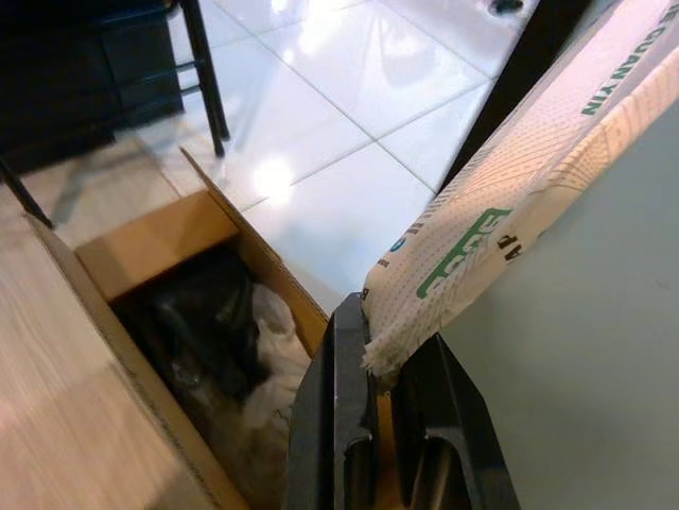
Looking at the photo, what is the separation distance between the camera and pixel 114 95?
857 millimetres

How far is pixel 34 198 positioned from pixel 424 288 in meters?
1.02

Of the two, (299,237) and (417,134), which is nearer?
(299,237)

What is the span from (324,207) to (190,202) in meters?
0.42

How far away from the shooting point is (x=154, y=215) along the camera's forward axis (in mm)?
541

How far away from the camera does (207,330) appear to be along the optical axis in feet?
1.74

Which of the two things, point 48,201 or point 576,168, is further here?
point 48,201

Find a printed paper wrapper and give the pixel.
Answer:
[510, 202]

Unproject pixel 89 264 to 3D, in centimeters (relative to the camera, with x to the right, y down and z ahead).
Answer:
(-28.3, 1.5, 48.9)

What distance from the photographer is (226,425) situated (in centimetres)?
53.2

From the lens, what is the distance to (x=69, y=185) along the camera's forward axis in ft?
2.93

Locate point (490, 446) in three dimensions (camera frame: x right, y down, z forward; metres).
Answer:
(0.023, 0.030, 0.066)

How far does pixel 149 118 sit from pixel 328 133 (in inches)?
16.36

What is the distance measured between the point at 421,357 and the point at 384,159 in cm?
100.3

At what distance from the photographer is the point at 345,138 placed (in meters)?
1.07

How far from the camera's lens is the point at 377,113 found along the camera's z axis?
44.50 inches

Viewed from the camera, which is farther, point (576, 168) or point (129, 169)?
point (129, 169)

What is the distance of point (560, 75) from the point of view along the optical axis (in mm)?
115
